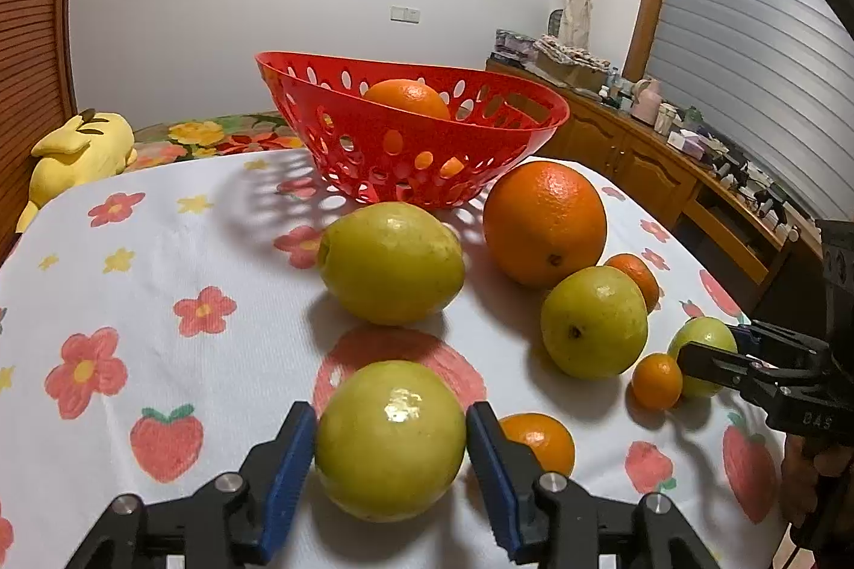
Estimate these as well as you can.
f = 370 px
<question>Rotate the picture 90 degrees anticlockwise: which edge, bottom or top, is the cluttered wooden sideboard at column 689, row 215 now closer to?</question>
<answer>top</answer>
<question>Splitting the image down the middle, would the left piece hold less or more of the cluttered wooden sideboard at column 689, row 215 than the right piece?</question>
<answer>less</answer>
